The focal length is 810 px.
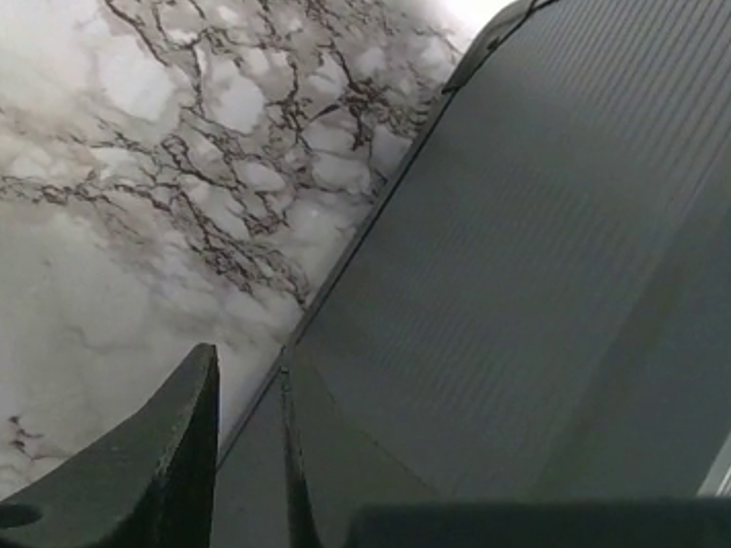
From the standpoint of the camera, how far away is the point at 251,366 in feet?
1.146

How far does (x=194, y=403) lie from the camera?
0.363 feet

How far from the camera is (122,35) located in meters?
0.274

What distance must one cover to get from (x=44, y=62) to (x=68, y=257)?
69 millimetres

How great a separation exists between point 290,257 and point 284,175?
36mm

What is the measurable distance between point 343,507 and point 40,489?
0.032 m

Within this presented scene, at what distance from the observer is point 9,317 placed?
0.273 metres

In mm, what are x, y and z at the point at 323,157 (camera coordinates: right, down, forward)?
(-19, -50, 346)

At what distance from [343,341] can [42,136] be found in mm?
129

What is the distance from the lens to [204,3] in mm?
291

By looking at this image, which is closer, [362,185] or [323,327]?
[323,327]

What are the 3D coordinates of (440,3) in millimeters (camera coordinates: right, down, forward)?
(33, -123, 367)

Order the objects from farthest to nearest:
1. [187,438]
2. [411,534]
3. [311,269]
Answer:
[311,269] > [187,438] > [411,534]

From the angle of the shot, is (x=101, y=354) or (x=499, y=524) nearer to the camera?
(x=499, y=524)

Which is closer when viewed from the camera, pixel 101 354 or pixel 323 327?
pixel 101 354

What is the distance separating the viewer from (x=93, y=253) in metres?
0.288

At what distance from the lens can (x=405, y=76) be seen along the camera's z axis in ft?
1.195

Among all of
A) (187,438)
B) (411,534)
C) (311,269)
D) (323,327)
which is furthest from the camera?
(311,269)

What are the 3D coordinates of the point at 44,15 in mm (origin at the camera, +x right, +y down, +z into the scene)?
(-106, -85, 254)

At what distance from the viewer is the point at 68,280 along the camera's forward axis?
0.284 m

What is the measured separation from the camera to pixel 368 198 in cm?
36.9

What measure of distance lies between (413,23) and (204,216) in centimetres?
13.1
